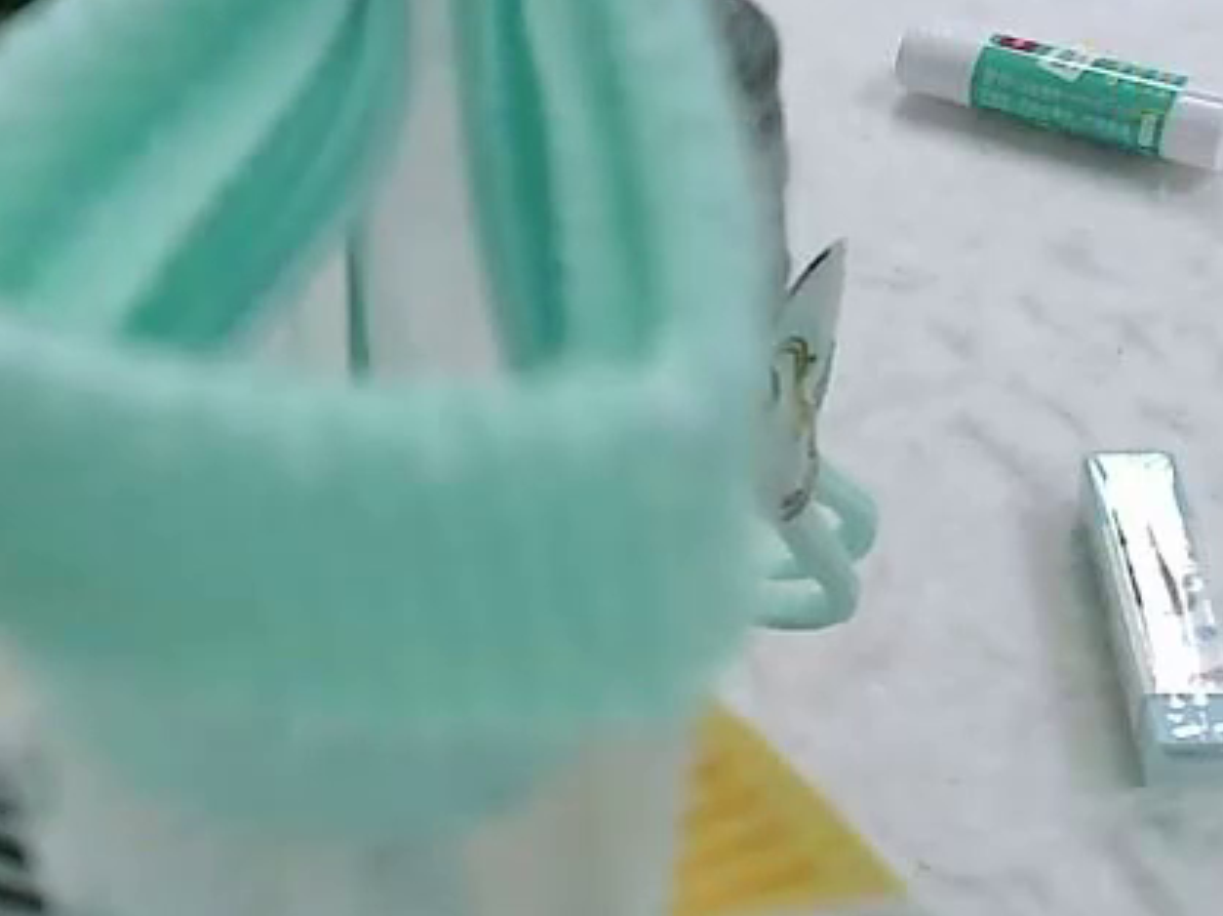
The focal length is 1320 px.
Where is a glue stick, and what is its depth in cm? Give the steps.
Position in the image: (1069, 92)
Edges: (1058, 132), (1080, 50)
Span in pixels = √((1080 - 1058)² + (132 - 50)²) = 85 px
Real span ≈ 1.9 cm
Depth = focal length × real span / span in pixels = 1320 × 1.9 / 85 = 29.5 cm
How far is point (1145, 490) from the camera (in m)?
0.24
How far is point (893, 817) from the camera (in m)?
0.23
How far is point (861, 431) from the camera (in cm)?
28.7
